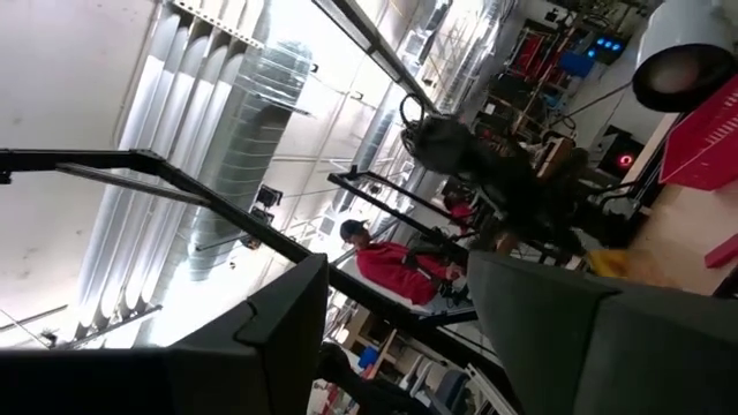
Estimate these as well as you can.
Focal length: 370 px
Looking at pixel (130, 304) and pixel (128, 62), the camera sits closer to pixel (128, 62).
Looking at pixel (53, 304) and pixel (391, 304), the camera sits closer to pixel (391, 304).
Looking at pixel (630, 137) and pixel (670, 242), the camera sits closer to pixel (670, 242).
The segment joining pixel (391, 304) and pixel (128, 62) has a length of 2.1 metres.
The camera is separated from pixel (182, 268) by 3.1 metres.
